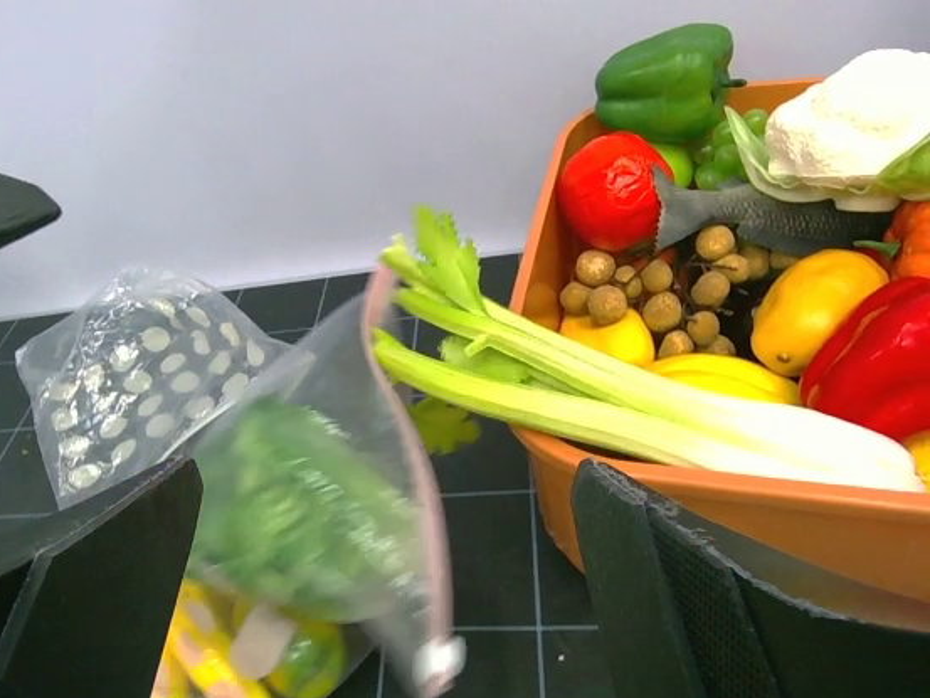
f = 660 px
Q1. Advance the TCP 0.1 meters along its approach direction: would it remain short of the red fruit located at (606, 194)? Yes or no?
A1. yes

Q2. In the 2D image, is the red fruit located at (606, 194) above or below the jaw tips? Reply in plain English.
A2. The red fruit located at (606, 194) appears above the jaw tips in the 2D image.

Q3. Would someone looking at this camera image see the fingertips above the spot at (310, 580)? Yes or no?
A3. Yes.

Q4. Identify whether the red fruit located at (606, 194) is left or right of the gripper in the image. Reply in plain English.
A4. Hmm, right.

